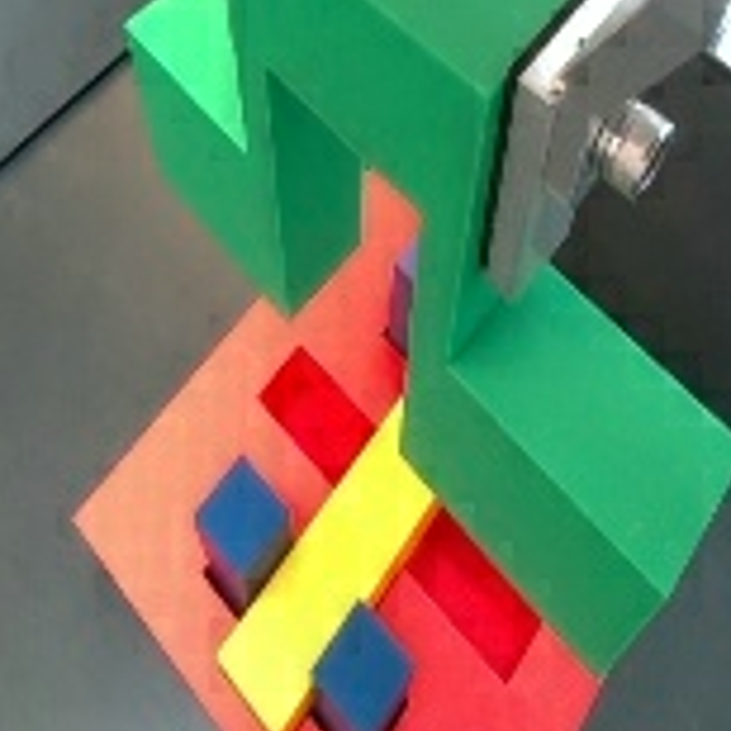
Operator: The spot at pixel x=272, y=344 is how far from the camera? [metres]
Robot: about 0.412 m
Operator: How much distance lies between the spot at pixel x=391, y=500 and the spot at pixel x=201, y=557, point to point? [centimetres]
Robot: about 9.7 cm
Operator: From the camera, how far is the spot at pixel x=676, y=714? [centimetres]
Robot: about 40.7 cm
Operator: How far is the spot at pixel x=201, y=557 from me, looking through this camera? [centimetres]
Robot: about 36.9 cm
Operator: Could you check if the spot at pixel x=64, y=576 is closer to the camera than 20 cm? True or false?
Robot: false
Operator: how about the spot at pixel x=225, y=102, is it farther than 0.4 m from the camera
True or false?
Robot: false
